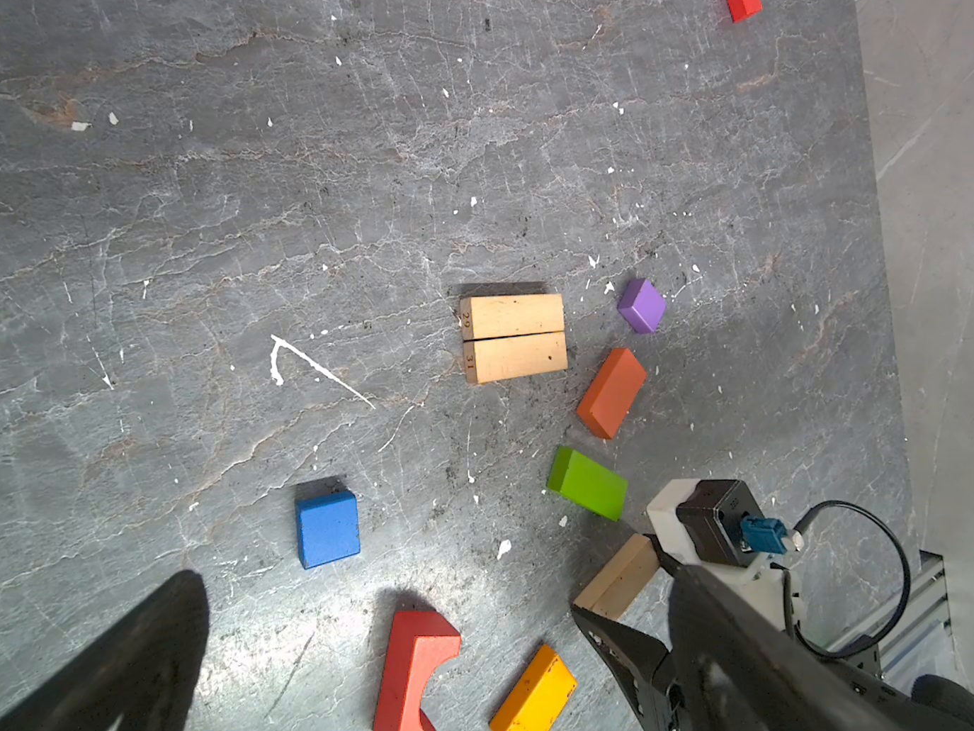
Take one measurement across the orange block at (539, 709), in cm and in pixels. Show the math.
Actual size ~ 3.5 cm
Edge pixels: (511, 690), (556, 720)
Size in the image = sqrt((556 - 511)**2 + (720 - 690)**2) = 54 px
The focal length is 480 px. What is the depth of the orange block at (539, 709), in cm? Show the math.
Depth = focal length * actual size / size in the image = 480 * 3.5 / 54 = 31.1 cm
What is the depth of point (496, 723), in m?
0.30
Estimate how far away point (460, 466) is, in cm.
30.5
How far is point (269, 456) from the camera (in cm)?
25.3
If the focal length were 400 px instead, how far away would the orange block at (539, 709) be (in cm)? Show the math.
Depth = focal length * actual size / size in the image = 400 * 3.5 / 54 = 25.9 cm
